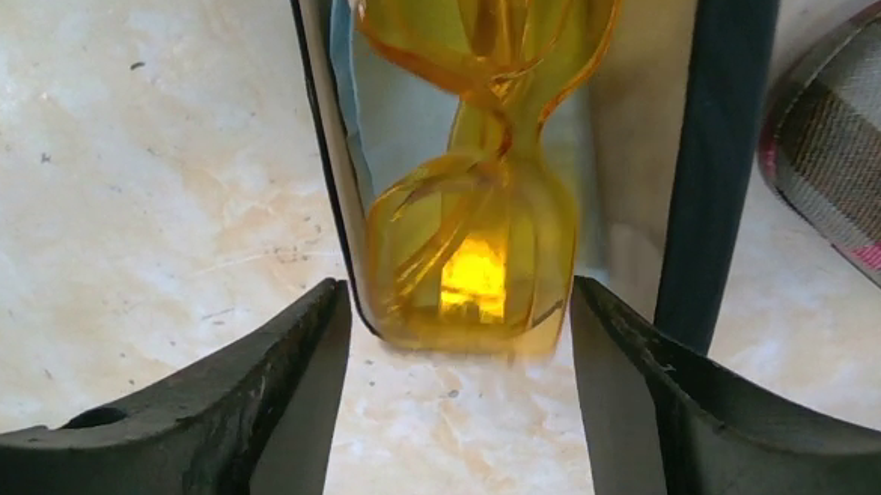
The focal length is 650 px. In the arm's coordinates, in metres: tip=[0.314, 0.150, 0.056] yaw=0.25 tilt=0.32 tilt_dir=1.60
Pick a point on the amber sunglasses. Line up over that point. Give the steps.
Amber sunglasses: at (472, 242)
Spot straight below the gripper: (460, 291)
Gap right in the image ≈ 0.002 m
Gap up in the image ≈ 0.017 m
Image right, in the arm's axes = (cos(yaw), sin(yaw)) = (cos(0.25), sin(0.25)) = (0.969, 0.247)
Image up, in the arm's axes = (-sin(yaw), cos(yaw)) = (-0.247, 0.969)
Move = gap right × image right + gap up × image up = 0.002 × (0.969, 0.247) + 0.017 × (-0.247, 0.969) = (-0.002, 0.017) m
New position = tip + move = (0.314, 0.150) + (-0.002, 0.017) = (0.312, 0.167) m
Length of the move = √((-0.002)² + 0.017²) = 0.017 m
Lined up before moving (within 0.02 m)? 0.017 < 0.02, so yes
